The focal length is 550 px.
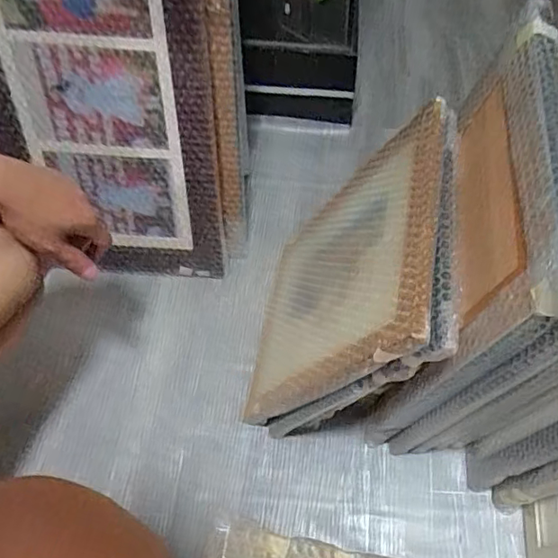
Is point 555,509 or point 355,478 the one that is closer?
point 555,509

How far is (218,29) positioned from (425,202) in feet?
1.118

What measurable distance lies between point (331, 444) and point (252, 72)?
633mm

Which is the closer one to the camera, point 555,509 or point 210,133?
point 555,509

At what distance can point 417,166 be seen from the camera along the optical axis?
1.915 ft

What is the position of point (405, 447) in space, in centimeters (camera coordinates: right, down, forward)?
(16.9, 22.4, 69.4)

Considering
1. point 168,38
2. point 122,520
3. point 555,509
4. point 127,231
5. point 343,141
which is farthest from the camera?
point 343,141

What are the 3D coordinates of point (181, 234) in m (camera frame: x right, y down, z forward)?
(-0.136, -0.060, 0.838)

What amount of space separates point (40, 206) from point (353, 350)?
31.8cm

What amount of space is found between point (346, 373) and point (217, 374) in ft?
1.008

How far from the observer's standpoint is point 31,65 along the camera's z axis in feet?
2.415

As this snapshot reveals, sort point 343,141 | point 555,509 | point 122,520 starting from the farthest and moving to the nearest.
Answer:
point 343,141 → point 555,509 → point 122,520

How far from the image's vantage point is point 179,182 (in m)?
0.795

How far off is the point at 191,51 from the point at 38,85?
0.199 m

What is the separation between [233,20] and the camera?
714 millimetres

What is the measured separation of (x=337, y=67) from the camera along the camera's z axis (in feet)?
3.060

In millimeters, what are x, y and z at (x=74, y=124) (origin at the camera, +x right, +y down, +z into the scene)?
(-256, -192, 769)

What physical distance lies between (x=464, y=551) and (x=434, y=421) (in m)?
0.191

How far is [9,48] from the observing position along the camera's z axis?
72.9 cm

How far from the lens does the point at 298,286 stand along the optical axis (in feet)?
2.463

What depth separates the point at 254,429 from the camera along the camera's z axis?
2.423ft

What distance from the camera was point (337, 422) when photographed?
2.372ft

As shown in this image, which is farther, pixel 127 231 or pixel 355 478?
pixel 127 231
